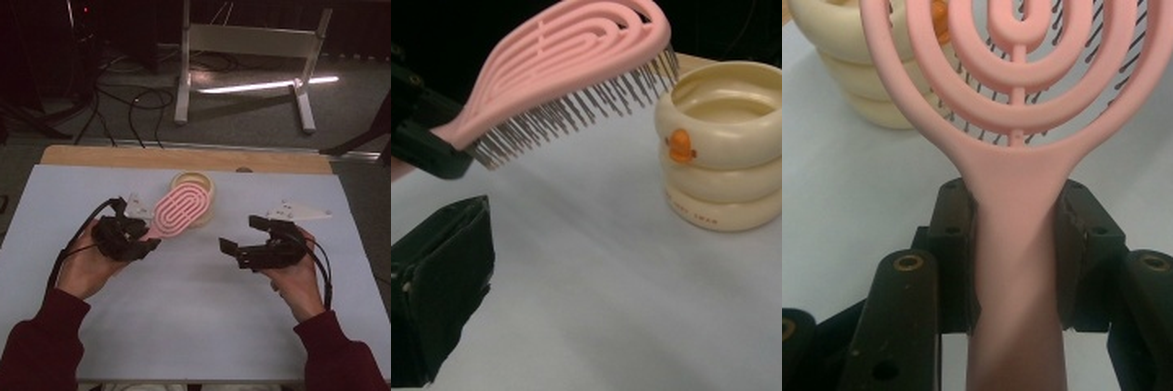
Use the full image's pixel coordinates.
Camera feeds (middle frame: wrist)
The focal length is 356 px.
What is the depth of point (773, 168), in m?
0.232
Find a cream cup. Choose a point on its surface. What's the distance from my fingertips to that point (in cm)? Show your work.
Where the fingertips would meet: pixel (636, 215), depth ≈ 11.2 cm
Cream cup: pixel (730, 146), depth ≈ 21.5 cm
Forward = object depth - fingertip depth = 21.5 - 11.2 = 10.3 cm
Right of the fingertips ≈ 6.5 cm
Down from the fingertips ≈ -3.6 cm
Straight-line distance = sqrt(forward^2 + right^2 + down^2) = sqrt(10.3^2 + 6.5^2 + (-3.6)^2) = 12.7 cm
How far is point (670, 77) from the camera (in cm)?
15.6
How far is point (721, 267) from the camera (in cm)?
25.6
